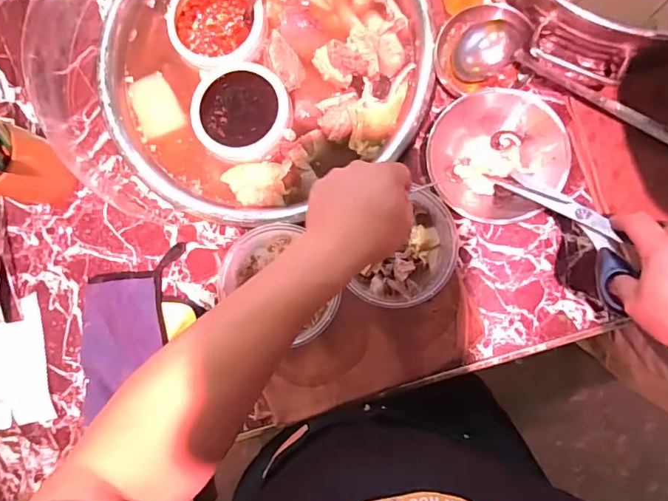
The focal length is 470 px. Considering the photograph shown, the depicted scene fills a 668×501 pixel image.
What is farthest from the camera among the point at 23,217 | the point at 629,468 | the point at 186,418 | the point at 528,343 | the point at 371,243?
the point at 629,468

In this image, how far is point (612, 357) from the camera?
1.002 metres

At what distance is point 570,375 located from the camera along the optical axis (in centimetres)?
136.6

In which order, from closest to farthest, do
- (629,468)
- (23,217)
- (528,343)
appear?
(528,343), (23,217), (629,468)

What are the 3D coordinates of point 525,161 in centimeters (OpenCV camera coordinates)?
(22.4, -10.5, 56.6)

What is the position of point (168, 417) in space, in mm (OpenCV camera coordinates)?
(-112, 112, 318)

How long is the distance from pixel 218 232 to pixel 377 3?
368mm

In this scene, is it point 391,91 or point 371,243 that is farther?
point 391,91

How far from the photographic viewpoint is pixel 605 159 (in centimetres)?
57.2

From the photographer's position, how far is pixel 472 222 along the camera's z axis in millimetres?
580

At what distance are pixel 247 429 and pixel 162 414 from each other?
28.3cm

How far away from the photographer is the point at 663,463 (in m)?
1.364

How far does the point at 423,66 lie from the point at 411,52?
3.7cm

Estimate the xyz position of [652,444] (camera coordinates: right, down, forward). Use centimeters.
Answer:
(86.5, 52.6, 136.3)

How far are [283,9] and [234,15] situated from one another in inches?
2.63

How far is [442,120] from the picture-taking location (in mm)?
549

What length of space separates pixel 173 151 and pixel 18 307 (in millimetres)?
290

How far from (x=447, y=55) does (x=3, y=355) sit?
68.4 cm

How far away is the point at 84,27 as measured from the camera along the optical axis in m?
0.634

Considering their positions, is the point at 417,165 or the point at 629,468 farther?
the point at 629,468

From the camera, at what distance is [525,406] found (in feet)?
4.377

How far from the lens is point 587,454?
1349 mm

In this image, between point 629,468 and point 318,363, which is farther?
point 629,468
